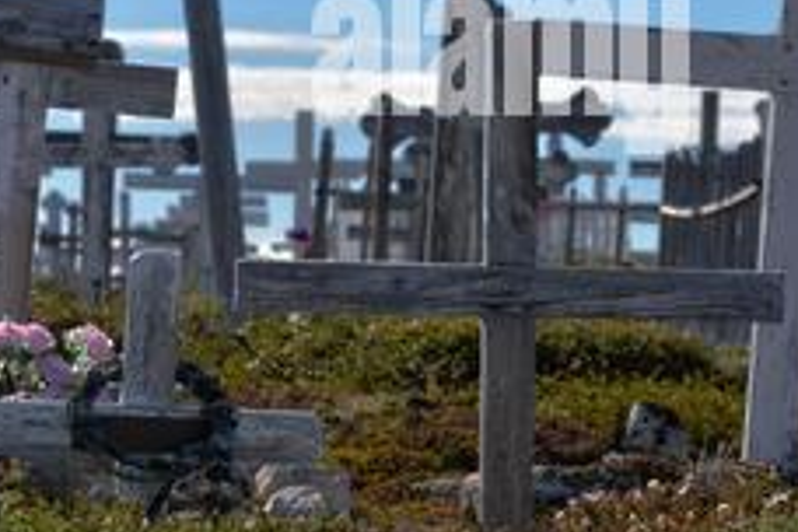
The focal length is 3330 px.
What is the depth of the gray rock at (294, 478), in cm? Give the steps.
Endpoints: (253, 485), (328, 475)
Actual span ≈ 30.6 cm
Span in the image = √((328 − 253)² + (485 − 475)²) = 76 px
Distance from the camera = focal length × actual span ÷ span in the image = 3330 × 30.6 ÷ 76 = 1340.8 cm
